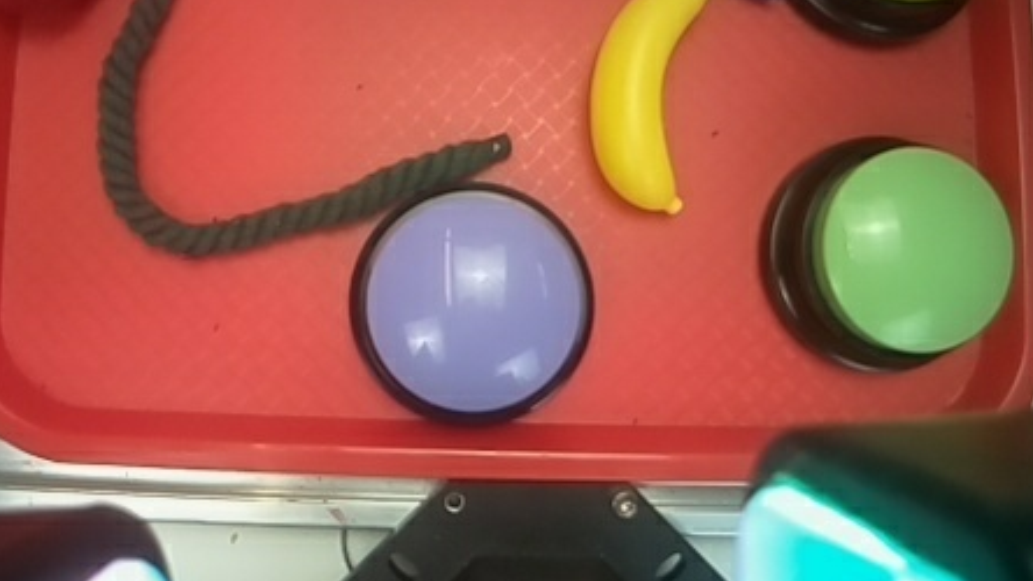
**In this photo, with respect to the blue button at pixel [473, 296], does the green button at pixel [910, 247] appear left or right?**
Right.

**For the blue button at pixel [473, 296], the stationary target, which direction must the toy banana be moved horizontally in the image?**
Left.

**To reach the red tray at pixel [275, 403], which way would the blue button at pixel [473, 296] need to slide across the image, right or left?**
Left.

**if the fingers only open to 6.3 centimetres, is the blue button at pixel [473, 296] too wide for them?**
Yes.

